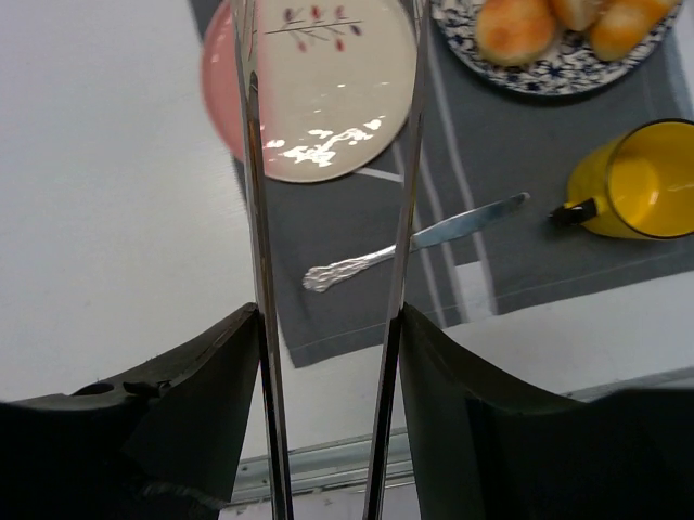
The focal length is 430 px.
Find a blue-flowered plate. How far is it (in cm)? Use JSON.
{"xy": [569, 69], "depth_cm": 38.0}
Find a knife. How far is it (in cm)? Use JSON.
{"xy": [319, 278], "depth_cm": 42.5}
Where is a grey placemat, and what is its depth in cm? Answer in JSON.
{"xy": [495, 145], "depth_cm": 39.8}
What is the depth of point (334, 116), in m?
0.407
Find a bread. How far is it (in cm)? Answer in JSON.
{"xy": [514, 29], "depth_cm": 35.0}
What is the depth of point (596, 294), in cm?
40.2
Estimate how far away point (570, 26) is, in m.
0.349
